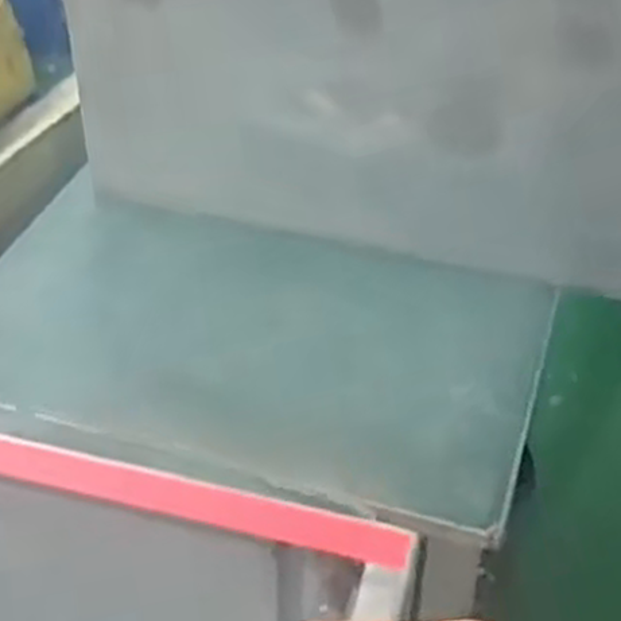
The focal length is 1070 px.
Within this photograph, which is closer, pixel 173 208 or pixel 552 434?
pixel 173 208

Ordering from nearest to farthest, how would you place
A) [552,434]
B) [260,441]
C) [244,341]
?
1. [260,441]
2. [244,341]
3. [552,434]

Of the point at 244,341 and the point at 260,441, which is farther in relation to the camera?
the point at 244,341

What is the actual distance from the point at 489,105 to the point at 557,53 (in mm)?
74

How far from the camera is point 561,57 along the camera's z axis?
0.842 m

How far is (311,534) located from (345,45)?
590 millimetres

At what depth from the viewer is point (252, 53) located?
934 millimetres

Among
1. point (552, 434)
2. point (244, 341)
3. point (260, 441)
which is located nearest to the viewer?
point (260, 441)

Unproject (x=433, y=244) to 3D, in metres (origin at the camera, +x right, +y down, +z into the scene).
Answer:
(0.113, -0.061, 0.983)

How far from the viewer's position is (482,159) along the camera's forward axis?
0.919m

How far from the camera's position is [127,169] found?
1.023m

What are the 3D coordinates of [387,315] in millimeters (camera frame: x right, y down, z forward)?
(69, 5, 964)

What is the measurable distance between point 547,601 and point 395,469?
0.815 metres

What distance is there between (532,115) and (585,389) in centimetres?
104.2

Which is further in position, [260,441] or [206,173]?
[206,173]

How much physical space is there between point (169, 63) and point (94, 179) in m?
0.152

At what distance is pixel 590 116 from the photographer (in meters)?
0.856

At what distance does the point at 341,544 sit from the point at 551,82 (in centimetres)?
56.7

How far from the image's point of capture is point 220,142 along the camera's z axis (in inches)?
39.29

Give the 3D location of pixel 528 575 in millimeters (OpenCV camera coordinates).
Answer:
(312, 378, 1541)

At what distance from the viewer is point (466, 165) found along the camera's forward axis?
92.9 centimetres

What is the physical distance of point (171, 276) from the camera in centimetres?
100.5

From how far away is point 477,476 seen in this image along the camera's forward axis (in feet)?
2.632
